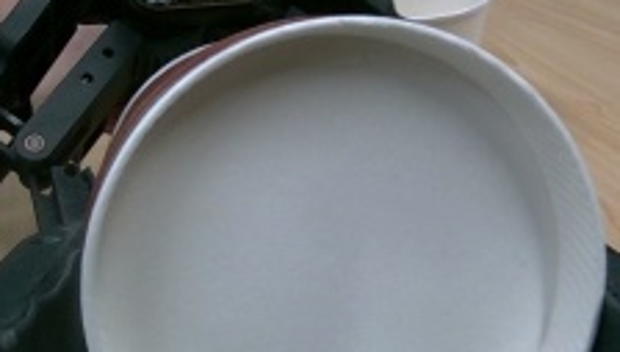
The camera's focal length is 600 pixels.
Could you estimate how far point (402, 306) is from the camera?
about 0.083 meters
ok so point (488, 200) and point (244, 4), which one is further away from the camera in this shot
point (244, 4)
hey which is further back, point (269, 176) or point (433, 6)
point (433, 6)
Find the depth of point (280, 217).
about 0.080 meters
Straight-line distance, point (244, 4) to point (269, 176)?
about 0.108 meters
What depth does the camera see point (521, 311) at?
about 0.084 meters
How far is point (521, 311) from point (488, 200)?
about 0.016 meters
